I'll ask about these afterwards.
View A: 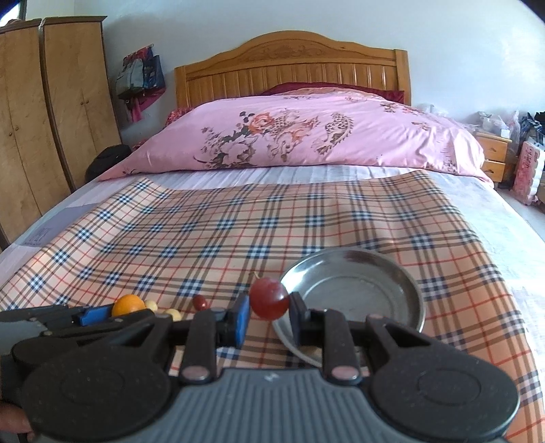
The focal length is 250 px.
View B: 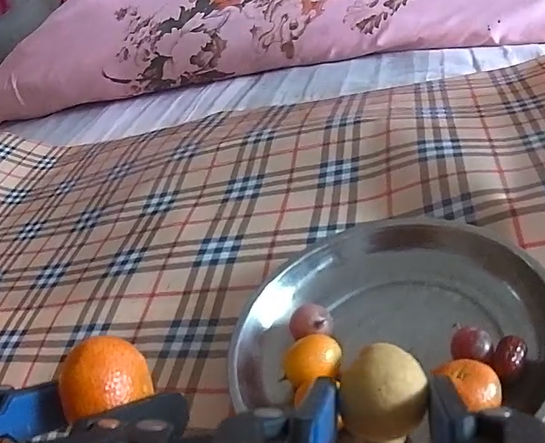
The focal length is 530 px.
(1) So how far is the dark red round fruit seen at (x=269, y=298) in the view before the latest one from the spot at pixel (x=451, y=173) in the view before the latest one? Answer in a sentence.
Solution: The distance of the dark red round fruit seen at (x=269, y=298) in the view before the latest one from the spot at pixel (x=451, y=173) in the view before the latest one is about 975 millimeters.
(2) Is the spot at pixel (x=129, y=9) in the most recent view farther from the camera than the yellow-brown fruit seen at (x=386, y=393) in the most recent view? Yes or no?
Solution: yes
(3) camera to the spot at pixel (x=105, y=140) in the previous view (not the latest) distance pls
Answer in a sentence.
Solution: The camera is separated from the spot at pixel (x=105, y=140) in the previous view (not the latest) by 1921 millimeters.
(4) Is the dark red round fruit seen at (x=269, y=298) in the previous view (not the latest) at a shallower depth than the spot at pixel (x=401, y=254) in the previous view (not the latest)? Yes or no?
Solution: yes
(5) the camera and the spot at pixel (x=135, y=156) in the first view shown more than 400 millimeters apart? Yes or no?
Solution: yes
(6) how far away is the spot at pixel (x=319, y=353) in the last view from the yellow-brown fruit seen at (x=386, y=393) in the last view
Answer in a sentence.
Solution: A straight line from the yellow-brown fruit seen at (x=386, y=393) in the last view to the spot at pixel (x=319, y=353) in the last view would be 191 millimeters long.
